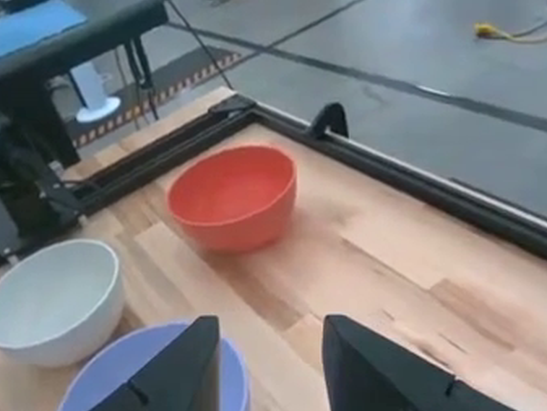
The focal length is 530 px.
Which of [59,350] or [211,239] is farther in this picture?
[211,239]

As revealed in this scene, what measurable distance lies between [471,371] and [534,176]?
5.565 ft

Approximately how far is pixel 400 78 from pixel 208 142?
2.137m

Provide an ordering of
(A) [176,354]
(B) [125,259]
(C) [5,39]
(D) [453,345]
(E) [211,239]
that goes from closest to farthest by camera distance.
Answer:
(A) [176,354]
(D) [453,345]
(E) [211,239]
(B) [125,259]
(C) [5,39]

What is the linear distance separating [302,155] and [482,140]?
1.641 m

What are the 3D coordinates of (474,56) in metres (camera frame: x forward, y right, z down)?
(2.761, 0.980, -0.729)

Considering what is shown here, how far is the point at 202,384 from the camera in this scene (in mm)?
73

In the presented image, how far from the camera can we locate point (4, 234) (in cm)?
70.7

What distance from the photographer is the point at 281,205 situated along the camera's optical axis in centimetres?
55.6

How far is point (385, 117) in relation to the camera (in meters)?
2.493

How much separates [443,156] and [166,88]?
5.942ft

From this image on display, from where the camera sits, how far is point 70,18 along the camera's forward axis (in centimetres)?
109.3

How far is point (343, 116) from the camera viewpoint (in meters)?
0.760

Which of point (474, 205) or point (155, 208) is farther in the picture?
point (155, 208)

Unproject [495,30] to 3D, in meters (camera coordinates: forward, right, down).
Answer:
(2.916, 1.138, -0.900)

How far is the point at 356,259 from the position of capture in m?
0.554

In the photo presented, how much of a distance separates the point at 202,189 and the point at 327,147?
18.3cm

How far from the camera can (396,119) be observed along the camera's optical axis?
2.456 metres

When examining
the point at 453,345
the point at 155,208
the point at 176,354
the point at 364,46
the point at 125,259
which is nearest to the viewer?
the point at 176,354

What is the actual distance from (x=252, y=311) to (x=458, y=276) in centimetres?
19.7

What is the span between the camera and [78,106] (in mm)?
3349

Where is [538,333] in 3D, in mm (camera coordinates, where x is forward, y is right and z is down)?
(439, 211, 104)

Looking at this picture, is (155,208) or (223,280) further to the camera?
(155,208)
